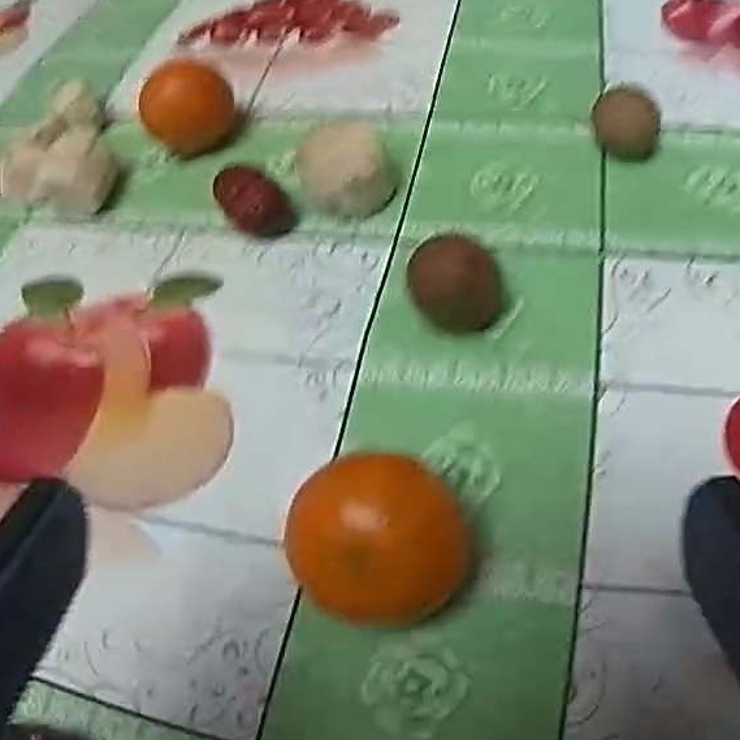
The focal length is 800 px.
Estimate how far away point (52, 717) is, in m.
0.144
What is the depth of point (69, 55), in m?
0.344
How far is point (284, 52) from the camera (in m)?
0.309
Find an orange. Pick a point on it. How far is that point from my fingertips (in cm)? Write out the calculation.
Where the fingertips would meet: pixel (388, 491), depth ≈ 12.9 cm
Orange: pixel (372, 537), depth ≈ 13.6 cm
Ahead = object depth - fingertip depth = 13.6 - 12.9 = 0.7 cm
Right of the fingertips ≈ -0.3 cm
Down from the fingertips ≈ 1.1 cm
Straight-line distance = √(ahead² + right² + down²) = √(0.7² + (-0.3)² + 1.1²) = 1.3 cm
